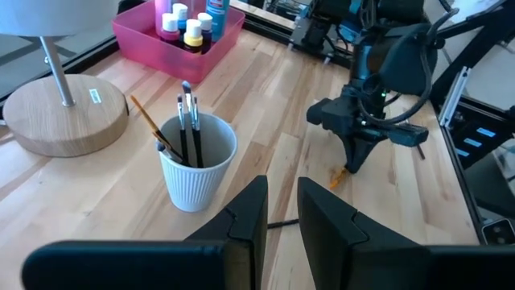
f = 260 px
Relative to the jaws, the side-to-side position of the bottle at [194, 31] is 5.0 inches left.
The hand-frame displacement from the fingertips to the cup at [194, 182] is 3.0 inches left, 2.7 inches down and 5.6 inches forward.
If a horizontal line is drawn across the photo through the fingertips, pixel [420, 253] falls below it.
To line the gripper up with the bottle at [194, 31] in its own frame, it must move 3.6 inches up.
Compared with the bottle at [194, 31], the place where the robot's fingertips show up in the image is lower.
